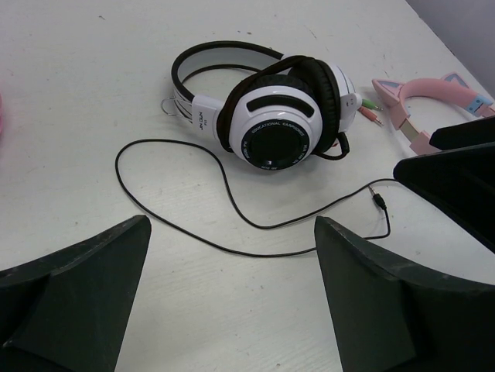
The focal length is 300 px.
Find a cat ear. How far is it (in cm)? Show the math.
Pixel: (387, 89)
Edge pixels: (383, 101), (388, 80)
Size in pixels = sqrt((388 - 383)^2 + (101 - 80)^2) = 22 px
Real size: about 3.1 cm
Depth = focal length * real size / size in pixels = 300 * 3.1 / 22 = 42.3 cm
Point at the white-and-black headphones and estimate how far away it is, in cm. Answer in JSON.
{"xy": [286, 114], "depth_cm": 27.3}
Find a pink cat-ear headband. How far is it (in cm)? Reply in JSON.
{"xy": [451, 89], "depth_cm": 46.2}
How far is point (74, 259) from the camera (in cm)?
9.0
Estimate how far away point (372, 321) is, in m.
0.09
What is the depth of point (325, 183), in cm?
35.9
